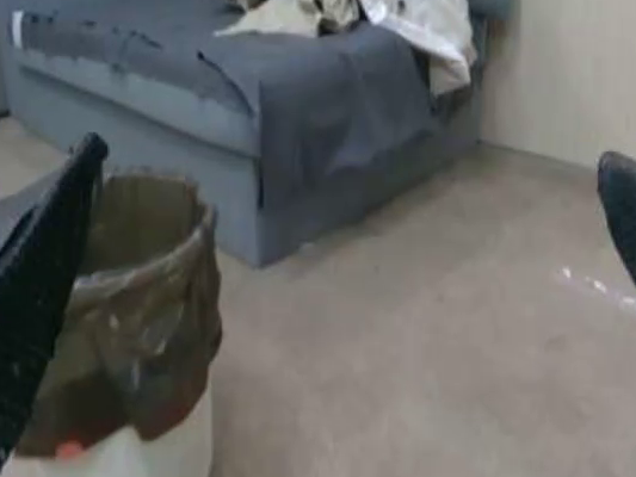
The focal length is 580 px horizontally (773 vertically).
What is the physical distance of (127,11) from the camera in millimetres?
1468

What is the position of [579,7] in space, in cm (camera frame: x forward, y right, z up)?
(125.6, 57.3, 38.0)

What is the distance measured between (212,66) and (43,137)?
0.995 m

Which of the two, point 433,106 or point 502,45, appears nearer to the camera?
point 433,106

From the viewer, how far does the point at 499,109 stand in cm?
144.9

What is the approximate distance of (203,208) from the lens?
2.062 ft

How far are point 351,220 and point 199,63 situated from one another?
388mm

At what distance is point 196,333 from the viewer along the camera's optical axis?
569 mm

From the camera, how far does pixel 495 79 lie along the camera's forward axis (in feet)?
4.711

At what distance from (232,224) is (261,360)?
28.2 cm

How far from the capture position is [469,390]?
2.562 feet

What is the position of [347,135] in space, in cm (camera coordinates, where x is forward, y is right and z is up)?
(106.2, 5.4, 14.2)

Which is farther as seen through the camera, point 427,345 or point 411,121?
point 411,121

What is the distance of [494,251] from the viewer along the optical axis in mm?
1076

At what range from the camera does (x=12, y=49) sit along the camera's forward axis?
1701 mm

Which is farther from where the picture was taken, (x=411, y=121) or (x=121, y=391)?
(x=411, y=121)

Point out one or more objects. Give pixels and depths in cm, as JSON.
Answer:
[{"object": "can", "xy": [130, 371], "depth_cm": 52.4}]

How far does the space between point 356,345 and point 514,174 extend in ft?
2.144
